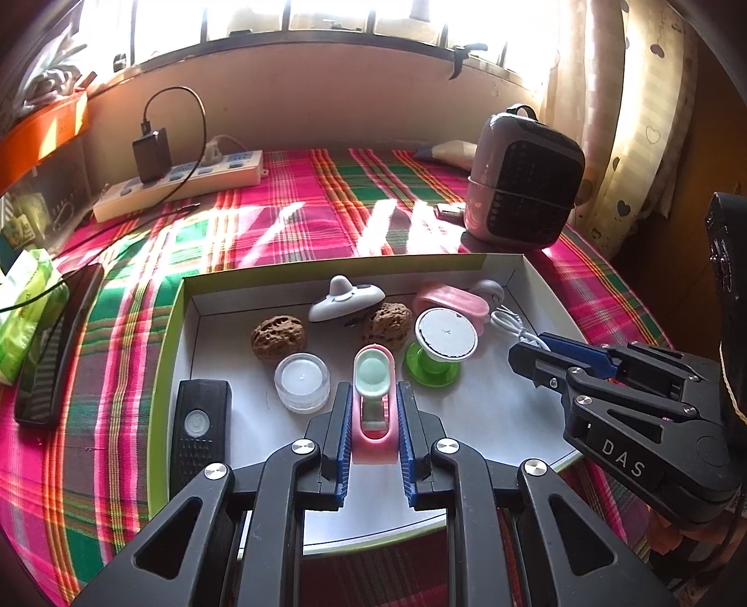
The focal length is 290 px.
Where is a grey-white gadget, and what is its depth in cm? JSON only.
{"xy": [345, 299], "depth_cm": 15.2}
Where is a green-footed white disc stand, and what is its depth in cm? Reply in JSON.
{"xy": [444, 340], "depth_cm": 14.0}
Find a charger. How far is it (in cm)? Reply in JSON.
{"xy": [182, 182], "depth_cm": 26.0}
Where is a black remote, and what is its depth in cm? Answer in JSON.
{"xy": [201, 429], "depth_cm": 10.3}
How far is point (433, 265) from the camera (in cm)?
18.7
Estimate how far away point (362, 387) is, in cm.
11.1
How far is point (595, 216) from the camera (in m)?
0.64
